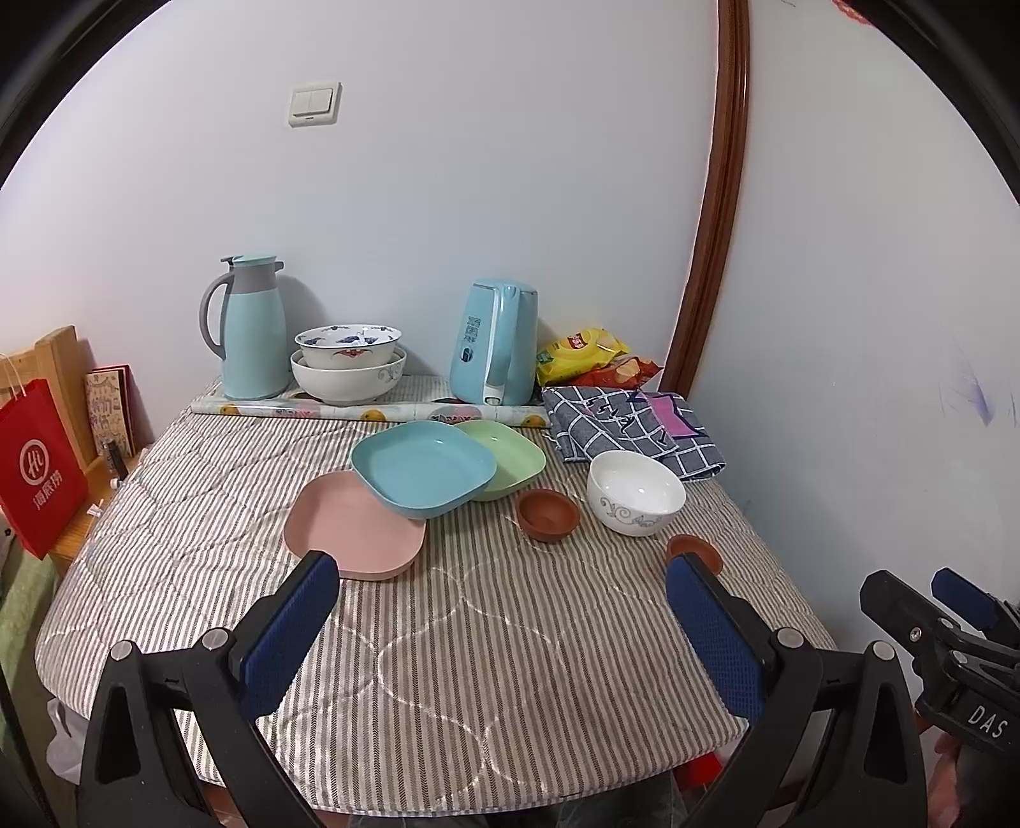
Quick check: width of the blue kettle seen at (497, 340)?
=> 129 millimetres
Need the closer of the blue jug seen at (253, 349) and the blue plate seen at (422, 467) to the camera.
=> The blue plate
Need to know the nearer one: the pink plate seen at (335, 516) or the green plate seen at (518, 458).
=> The pink plate
